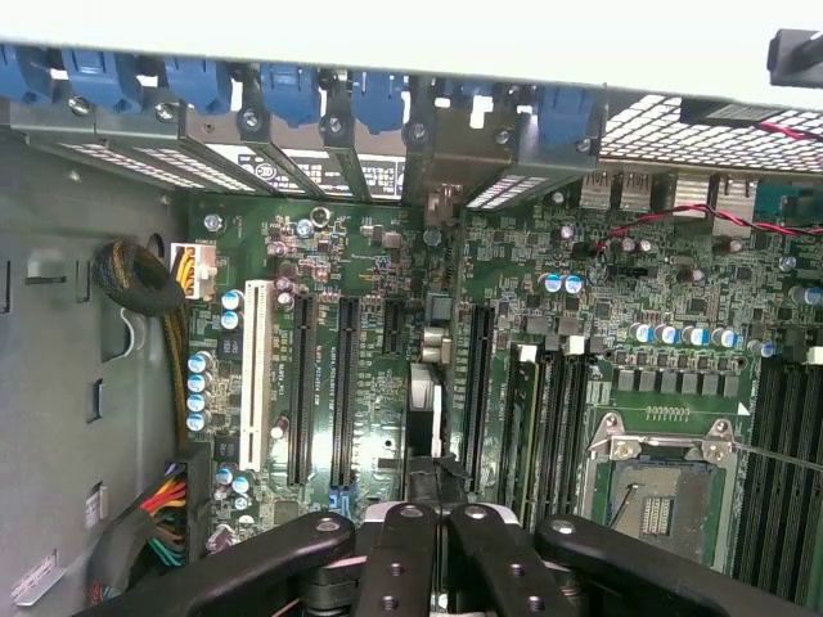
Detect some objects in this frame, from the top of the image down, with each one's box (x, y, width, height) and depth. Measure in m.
- blue plastic clip: [62, 50, 81, 63], 0.107 m
- blue plastic clip: [165, 57, 68, 59], 0.109 m
- blue plastic clip: [260, 63, 60, 66], 0.109 m
- blue plastic clip: [351, 72, 54, 63], 0.112 m
- blue plastic clip: [538, 86, 55, 61], 0.110 m
- green motherboard: [189, 195, 634, 378], 0.238 m
- silver blue capacitor: [544, 274, 19, 19], 0.228 m
- silver blue capacitor: [563, 275, 21, 19], 0.228 m
- white expansion slot: [239, 280, 35, 192], 0.220 m
- black memory slot: [287, 294, 29, 192], 0.235 m
- black memory slot: [330, 297, 30, 191], 0.232 m
- black expansion slot: [382, 298, 23, 57], 0.233 m
- black memory slot: [462, 306, 33, 185], 0.233 m
- silver blue capacitor: [711, 328, 26, 20], 0.234 m
- silver blue capacitor: [186, 351, 27, 23], 0.228 m
- black expansion slot: [733, 359, 90, 245], 0.250 m
- silver blue capacitor: [186, 371, 26, 22], 0.228 m
- silver blue capacitor: [186, 411, 25, 21], 0.229 m
- multicolored wire bundle: [140, 476, 46, 91], 0.207 m

